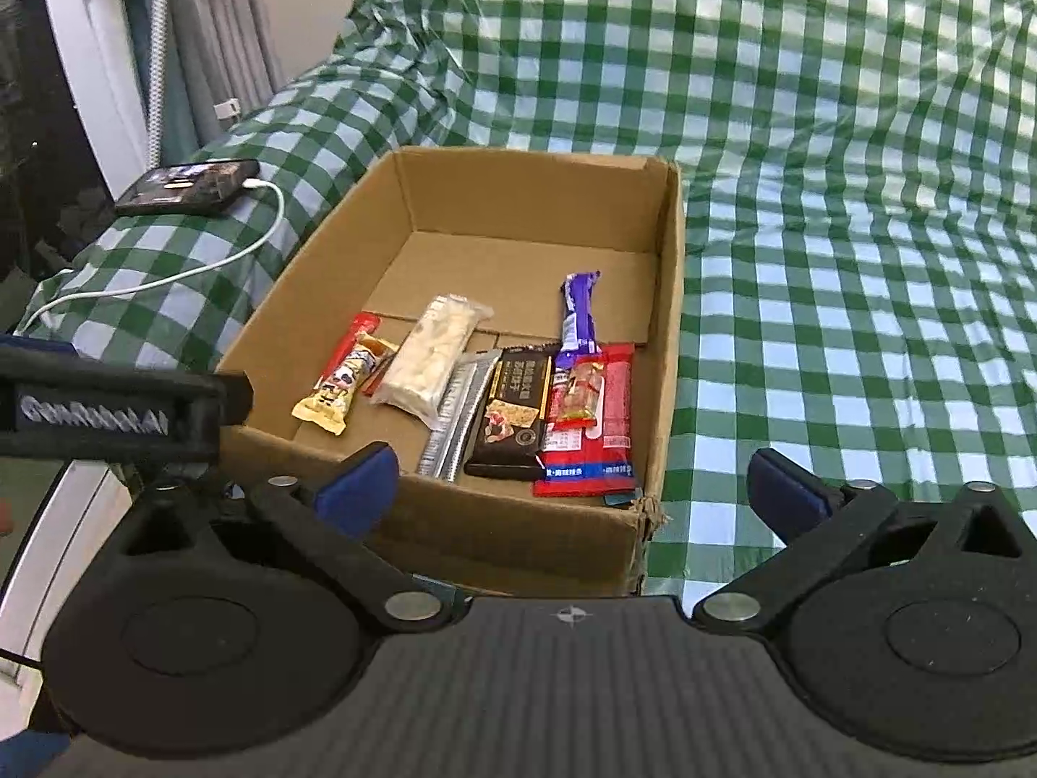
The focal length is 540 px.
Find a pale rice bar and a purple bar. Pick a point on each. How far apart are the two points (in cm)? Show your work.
Pale rice bar: pixel (434, 348), depth ≈ 38.8 cm
Purple bar: pixel (578, 307), depth ≈ 42.4 cm
Gap in the image plane ≈ 11.0 cm
Depth gap = 42.4 - 38.8 = 3.6 cm
Distance = sqrt(gap in the image plane^2 + depth gap^2) = sqrt(11.0^2 + 3.6^2) = 11.6 cm
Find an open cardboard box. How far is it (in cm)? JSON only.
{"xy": [672, 271], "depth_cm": 35.9}
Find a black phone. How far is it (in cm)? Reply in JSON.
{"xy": [189, 184], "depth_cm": 38.8}
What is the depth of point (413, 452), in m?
0.356
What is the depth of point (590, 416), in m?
0.354
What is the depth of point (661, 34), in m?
0.636
